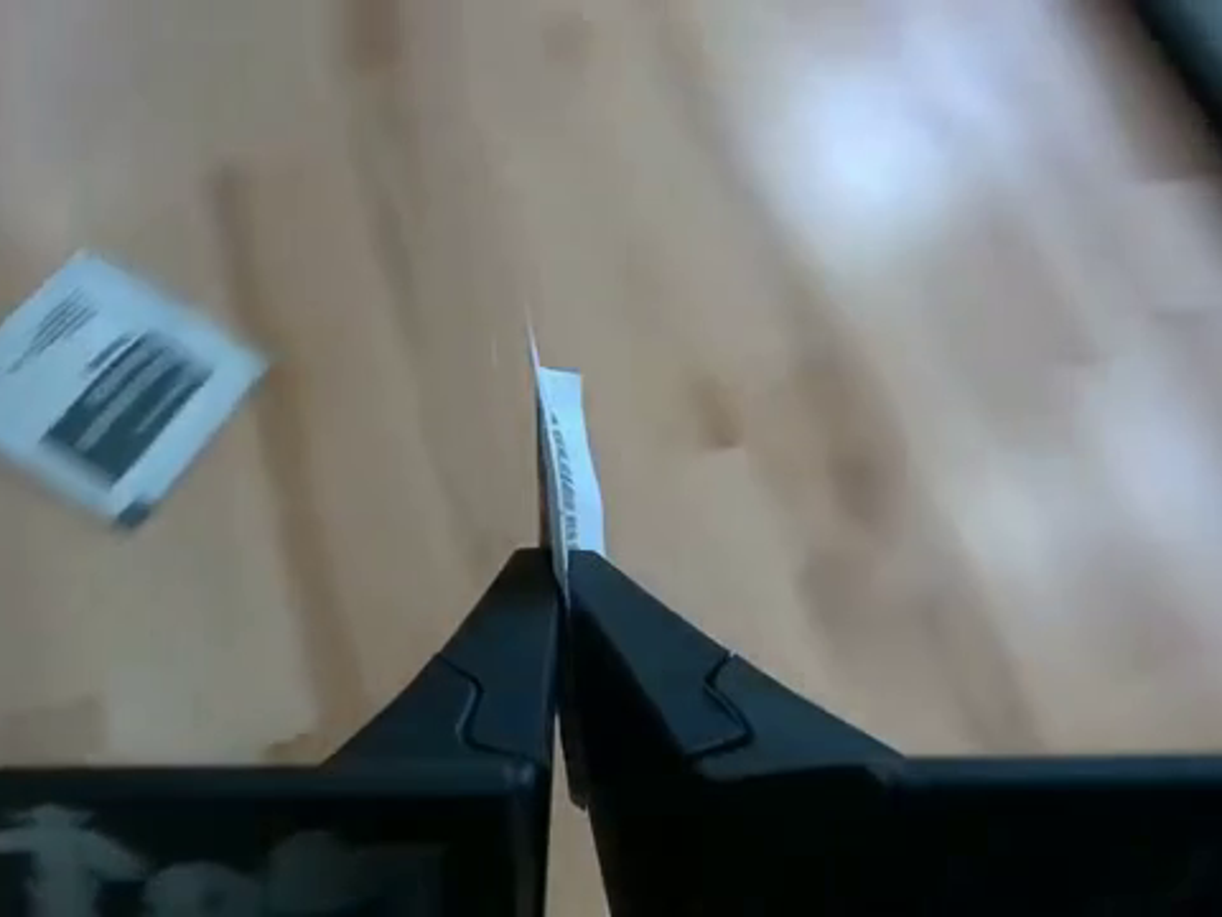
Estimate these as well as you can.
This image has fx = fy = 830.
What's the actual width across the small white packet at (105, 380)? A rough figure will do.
The span of the small white packet at (105, 380) from edge to edge is 2 in.
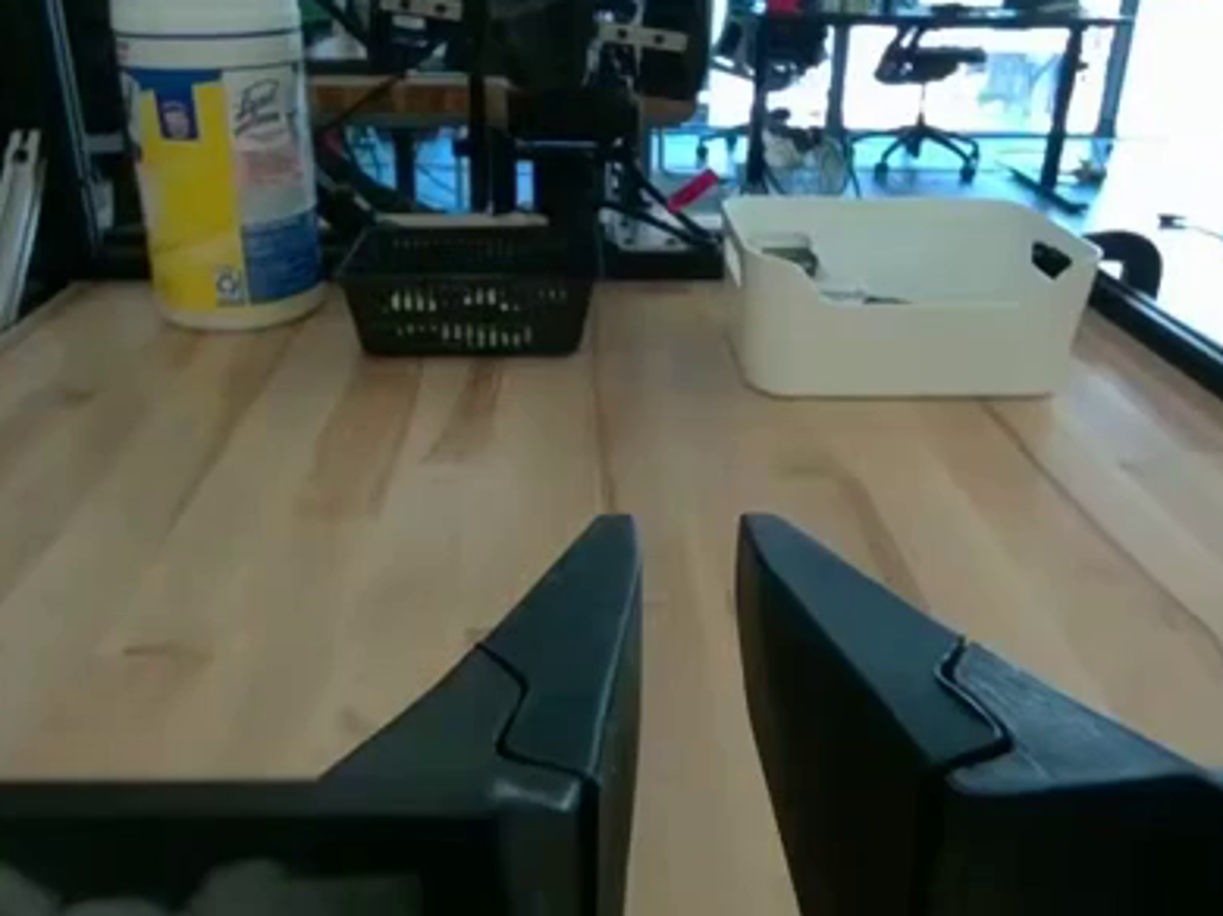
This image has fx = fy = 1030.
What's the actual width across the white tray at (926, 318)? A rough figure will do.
The span of the white tray at (926, 318) from edge to edge is 7 in.
